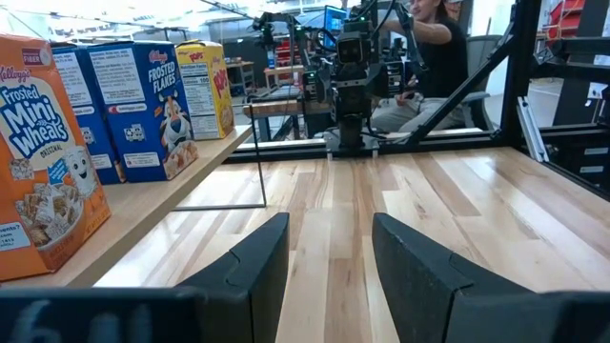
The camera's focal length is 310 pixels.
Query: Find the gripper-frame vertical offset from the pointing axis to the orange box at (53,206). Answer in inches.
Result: It's 0.8 inches down in the gripper's frame.
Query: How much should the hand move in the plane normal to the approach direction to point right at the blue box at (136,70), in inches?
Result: You'd move 5.9 inches left and 2.0 inches up.
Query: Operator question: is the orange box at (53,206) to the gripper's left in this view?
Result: Yes
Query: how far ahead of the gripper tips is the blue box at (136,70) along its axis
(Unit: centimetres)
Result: The blue box at (136,70) is 16.6 centimetres ahead.
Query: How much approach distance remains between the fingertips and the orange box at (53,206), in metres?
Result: 0.060 metres from the fingertips.
